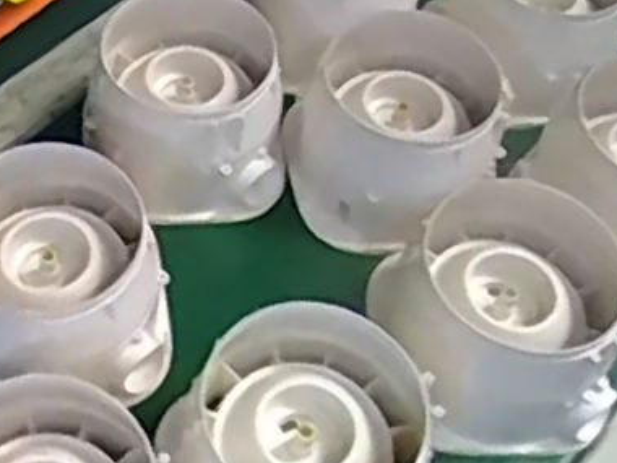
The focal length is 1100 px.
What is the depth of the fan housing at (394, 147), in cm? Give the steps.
Endpoints: (390, 11), (390, 252)
Real span ≈ 15.9 cm
Span in pixels = 252 - 11 = 241 px
Distance from the camera = focal length · real span / span in pixels = 1100 · 15.9 / 241 = 72.6 cm
